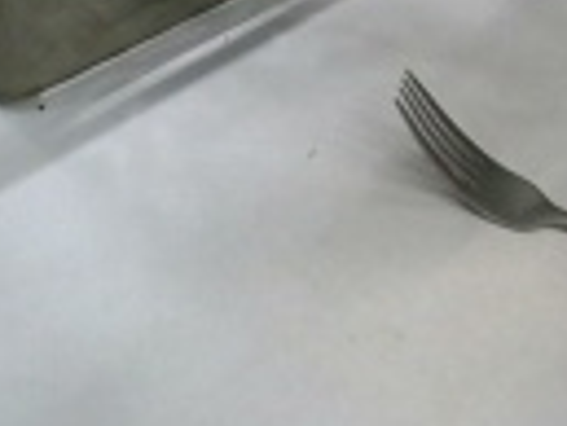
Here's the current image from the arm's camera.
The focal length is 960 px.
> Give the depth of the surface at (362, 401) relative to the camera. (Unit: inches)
Around 9.9 in.
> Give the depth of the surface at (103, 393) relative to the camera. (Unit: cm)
Around 23.5 cm.
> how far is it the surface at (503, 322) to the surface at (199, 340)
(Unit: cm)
Around 8.6 cm.
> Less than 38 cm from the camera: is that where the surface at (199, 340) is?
Yes.
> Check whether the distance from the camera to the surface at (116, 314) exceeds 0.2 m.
Yes.
